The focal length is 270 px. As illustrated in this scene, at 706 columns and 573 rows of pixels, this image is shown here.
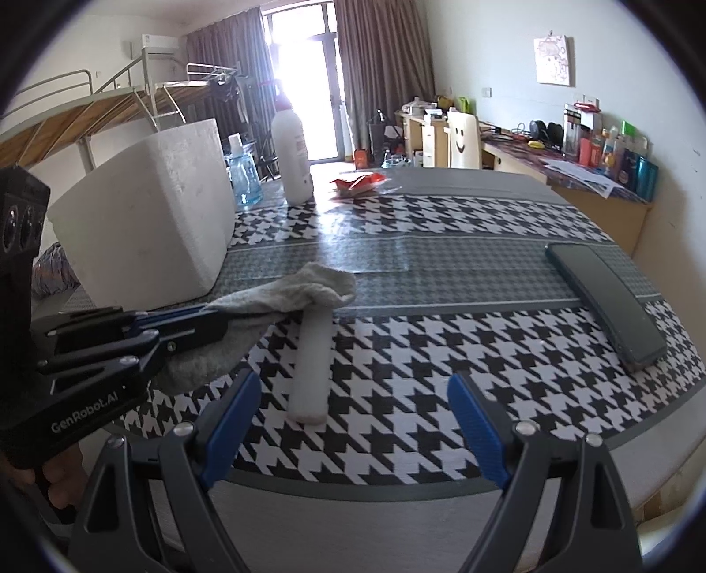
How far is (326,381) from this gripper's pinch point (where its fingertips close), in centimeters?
2.8

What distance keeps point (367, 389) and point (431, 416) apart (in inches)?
1.60

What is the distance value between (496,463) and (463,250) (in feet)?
0.724

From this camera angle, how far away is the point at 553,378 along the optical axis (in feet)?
0.441

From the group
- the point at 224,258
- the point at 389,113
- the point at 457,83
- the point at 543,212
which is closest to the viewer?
the point at 224,258

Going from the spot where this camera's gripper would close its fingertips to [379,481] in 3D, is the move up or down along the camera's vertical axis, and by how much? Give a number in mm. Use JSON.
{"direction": "down", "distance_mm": 52}

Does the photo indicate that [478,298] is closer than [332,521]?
No

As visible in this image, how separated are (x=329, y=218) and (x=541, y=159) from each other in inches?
29.97

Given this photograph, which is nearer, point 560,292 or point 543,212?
point 560,292

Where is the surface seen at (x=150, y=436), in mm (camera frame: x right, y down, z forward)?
(-139, 93, 128)

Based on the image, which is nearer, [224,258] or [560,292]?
[560,292]

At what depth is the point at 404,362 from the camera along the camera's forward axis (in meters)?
0.163

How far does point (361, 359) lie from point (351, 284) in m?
0.055

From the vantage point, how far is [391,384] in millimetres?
152

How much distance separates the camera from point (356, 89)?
271.8 cm

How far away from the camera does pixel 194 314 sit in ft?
0.425

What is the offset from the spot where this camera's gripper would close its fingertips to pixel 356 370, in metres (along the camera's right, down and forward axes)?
(0.001, 0.007, 0.033)

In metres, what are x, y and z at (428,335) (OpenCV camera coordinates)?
(0.050, 0.024, 0.176)

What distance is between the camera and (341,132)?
10.687 ft

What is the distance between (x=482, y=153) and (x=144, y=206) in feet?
3.508

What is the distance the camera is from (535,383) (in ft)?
0.444

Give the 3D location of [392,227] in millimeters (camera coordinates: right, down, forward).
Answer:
(43, -81, 293)

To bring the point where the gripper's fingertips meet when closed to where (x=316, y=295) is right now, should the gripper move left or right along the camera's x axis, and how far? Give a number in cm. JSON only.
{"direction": "left", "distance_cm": 2.4}

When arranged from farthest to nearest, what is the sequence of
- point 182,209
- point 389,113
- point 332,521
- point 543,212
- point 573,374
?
point 389,113
point 543,212
point 182,209
point 573,374
point 332,521

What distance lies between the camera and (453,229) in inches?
11.02

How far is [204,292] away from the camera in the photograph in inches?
9.15

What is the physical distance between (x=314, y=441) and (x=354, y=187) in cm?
33.0
